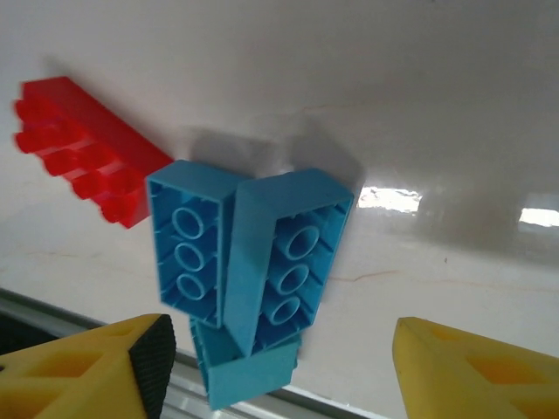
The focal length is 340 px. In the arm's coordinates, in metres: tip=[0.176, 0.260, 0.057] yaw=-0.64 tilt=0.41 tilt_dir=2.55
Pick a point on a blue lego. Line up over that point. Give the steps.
Blue lego: at (290, 218)
Where the gripper would land: (322, 262)
Offset right in the picture ≈ -0.007 m
Offset up in the picture ≈ 0.023 m
Picture right, in the arm's axes = (cos(yaw), sin(yaw)) = (cos(-0.64), sin(-0.64)) = (0.802, -0.597)
Picture up, in the arm's axes = (-sin(yaw), cos(yaw)) = (0.597, 0.802)
Move = offset right × picture right + offset up × picture up = -0.007 × (0.802, -0.597) + 0.023 × (0.597, 0.802) = (0.008, 0.023) m
Goal = tip + move = (0.176, 0.260) + (0.008, 0.023) = (0.184, 0.283) m
Length of the move = √(0.008² + 0.023²) = 0.024 m
Lined up before the move (within 0.02 m)? 0.024 ≥ 0.02, so no
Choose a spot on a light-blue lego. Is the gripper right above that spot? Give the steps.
Light-blue lego: at (236, 379)
Where the gripper would land: (322, 262)
Offset right in the picture ≈ -0.028 m
Offset up in the picture ≈ -0.055 m
Picture right, in the arm's axes = (cos(yaw), sin(yaw)) = (cos(-0.64), sin(-0.64)) = (0.802, -0.597)
Picture up, in the arm's axes = (-sin(yaw), cos(yaw)) = (0.597, 0.802)
Move = offset right × picture right + offset up × picture up = -0.028 × (0.802, -0.597) + (-0.055) × (0.597, 0.802) = (-0.055, -0.027) m
Goal = tip + move = (0.176, 0.260) + (-0.055, -0.027) = (0.121, 0.233) m
Length of the move = √((-0.055)² + (-0.027)²) = 0.061 m
Lined up (within 0.02 m)? 0.061 ≥ 0.02, so no
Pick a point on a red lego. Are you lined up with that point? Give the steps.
Red lego: at (84, 144)
Where the gripper would land: (322, 262)
Offset right in the picture ≈ -0.099 m
Offset up in the picture ≈ 0.033 m
Picture right, in the arm's axes = (cos(yaw), sin(yaw)) = (cos(-0.64), sin(-0.64)) = (0.802, -0.597)
Picture up, in the arm's axes = (-sin(yaw), cos(yaw)) = (0.597, 0.802)
Move = offset right × picture right + offset up × picture up = -0.099 × (0.802, -0.597) + 0.033 × (0.597, 0.802) = (-0.060, 0.086) m
Goal = tip + move = (0.176, 0.260) + (-0.060, 0.086) = (0.116, 0.346) m
Length of the move = √((-0.060)² + 0.086²) = 0.105 m
Lined up (within 0.02 m)? 0.105 ≥ 0.02, so no
